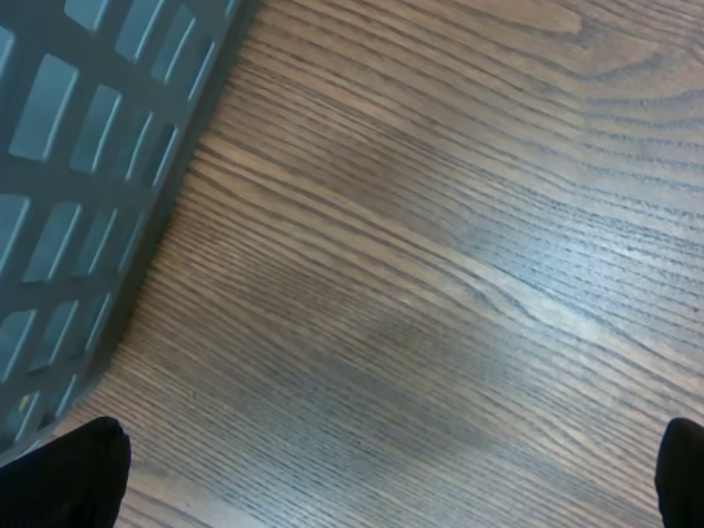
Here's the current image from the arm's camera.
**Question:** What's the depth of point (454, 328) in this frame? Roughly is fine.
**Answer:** Approximately 23 cm.

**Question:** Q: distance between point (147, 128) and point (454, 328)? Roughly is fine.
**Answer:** Approximately 15 cm.

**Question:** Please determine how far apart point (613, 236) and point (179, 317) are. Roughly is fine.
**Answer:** Approximately 21 cm.

